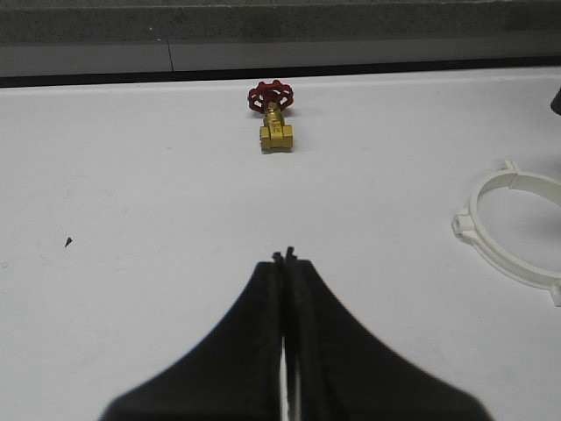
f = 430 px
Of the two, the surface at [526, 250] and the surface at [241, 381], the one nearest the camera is the surface at [241, 381].
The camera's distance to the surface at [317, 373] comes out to 2.7 inches.
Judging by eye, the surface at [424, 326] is 13.6 inches from the camera.
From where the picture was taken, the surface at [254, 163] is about 17.9 inches away.
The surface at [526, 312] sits 13.9 inches from the camera.
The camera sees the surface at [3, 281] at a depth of 14.1 inches.
